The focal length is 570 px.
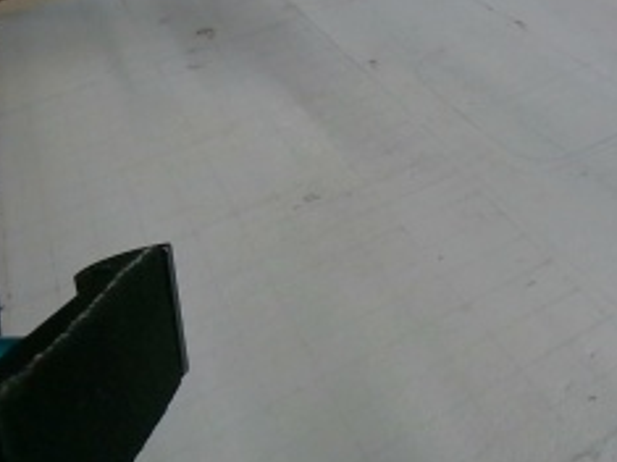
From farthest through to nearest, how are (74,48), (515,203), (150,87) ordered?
(74,48) > (150,87) > (515,203)

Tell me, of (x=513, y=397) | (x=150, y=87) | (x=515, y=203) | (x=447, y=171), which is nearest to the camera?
(x=513, y=397)

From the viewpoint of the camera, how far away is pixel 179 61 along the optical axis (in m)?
0.46

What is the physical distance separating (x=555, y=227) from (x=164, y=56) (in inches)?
13.24

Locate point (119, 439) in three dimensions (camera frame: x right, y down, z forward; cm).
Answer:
(-2.3, 2.6, 7.5)

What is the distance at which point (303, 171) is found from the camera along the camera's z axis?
1.108 feet

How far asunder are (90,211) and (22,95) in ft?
0.56

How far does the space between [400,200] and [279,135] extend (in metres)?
0.10

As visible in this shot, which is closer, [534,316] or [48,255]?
[534,316]

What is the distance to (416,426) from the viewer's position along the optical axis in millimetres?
215

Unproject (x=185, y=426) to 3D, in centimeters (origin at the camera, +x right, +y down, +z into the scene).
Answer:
(-4.8, 7.8, 23.6)

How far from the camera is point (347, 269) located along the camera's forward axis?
10.94 inches

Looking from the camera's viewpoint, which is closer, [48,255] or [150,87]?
[48,255]

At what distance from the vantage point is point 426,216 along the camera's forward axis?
0.29 metres

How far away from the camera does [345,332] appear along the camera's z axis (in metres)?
0.25

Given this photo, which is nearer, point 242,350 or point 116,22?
point 242,350

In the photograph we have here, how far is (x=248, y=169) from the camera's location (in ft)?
1.14

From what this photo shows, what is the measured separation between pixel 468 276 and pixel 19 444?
0.742 feet

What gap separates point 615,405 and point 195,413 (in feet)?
0.55

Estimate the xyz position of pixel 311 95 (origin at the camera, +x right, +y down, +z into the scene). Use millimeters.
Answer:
(3, -92, 394)

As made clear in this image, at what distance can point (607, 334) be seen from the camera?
0.734 feet

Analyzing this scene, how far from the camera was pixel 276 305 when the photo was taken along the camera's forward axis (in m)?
0.27

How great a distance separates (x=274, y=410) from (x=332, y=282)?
0.07m
